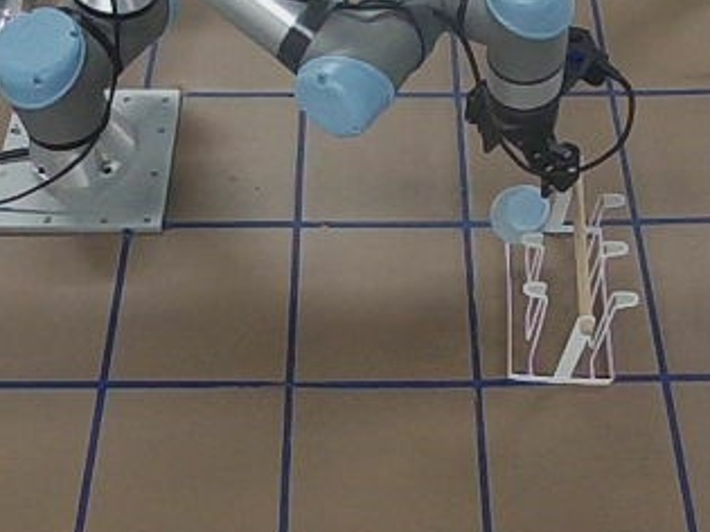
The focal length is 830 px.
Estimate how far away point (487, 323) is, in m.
1.102
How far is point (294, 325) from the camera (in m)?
1.102
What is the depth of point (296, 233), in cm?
117.4
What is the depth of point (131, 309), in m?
1.116
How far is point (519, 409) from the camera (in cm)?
104.3
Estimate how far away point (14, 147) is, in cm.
122.4
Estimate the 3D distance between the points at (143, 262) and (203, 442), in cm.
27.8
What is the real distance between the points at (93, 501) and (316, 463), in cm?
26.7
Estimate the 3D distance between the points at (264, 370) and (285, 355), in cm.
3.3
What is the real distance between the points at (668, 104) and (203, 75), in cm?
72.5
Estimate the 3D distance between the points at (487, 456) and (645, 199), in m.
0.451
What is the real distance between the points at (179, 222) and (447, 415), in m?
0.469
